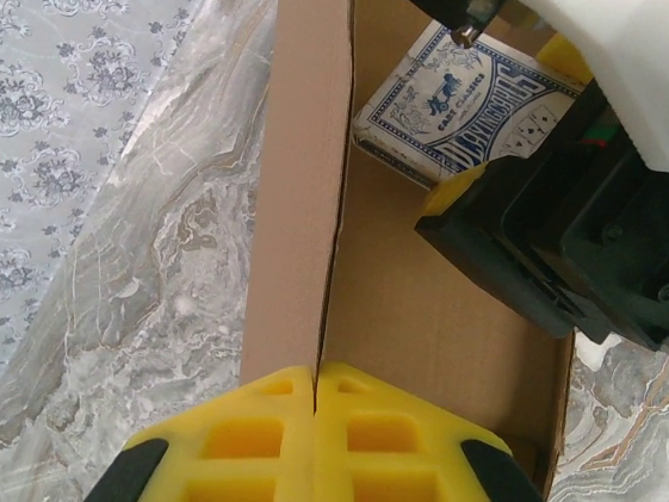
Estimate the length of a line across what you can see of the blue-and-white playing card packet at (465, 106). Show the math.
Real size ≈ 6.5 cm
Endpoints: (417, 180), (506, 46)
Size in the image = sqrt((506 - 417)^2 + (180 - 46)^2) = 161 px
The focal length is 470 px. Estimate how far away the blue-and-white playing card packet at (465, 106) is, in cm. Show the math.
Depth = focal length * real size / size in the image = 470 * 6.5 / 161 = 19.0 cm
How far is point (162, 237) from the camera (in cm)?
41.4
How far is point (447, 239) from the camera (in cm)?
13.2
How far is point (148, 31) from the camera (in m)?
0.444
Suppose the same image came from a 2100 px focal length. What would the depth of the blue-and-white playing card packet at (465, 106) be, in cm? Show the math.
Depth = focal length * real size / size in the image = 2100 * 6.5 / 161 = 84.8 cm
